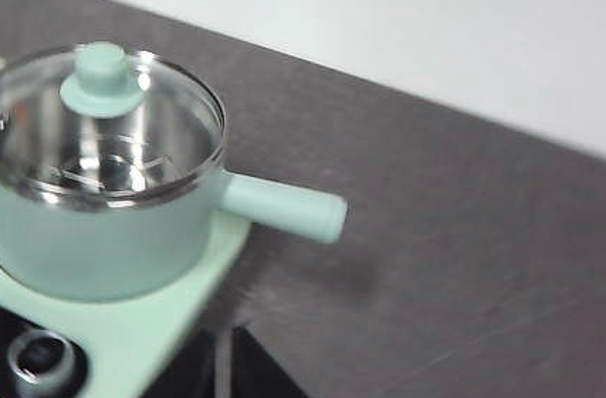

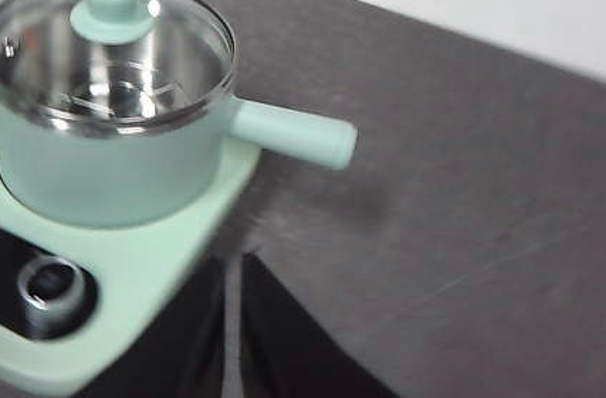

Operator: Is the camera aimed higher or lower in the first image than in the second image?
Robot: higher
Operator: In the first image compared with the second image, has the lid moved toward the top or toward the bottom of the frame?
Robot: toward the bottom
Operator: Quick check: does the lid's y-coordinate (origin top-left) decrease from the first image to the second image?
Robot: yes
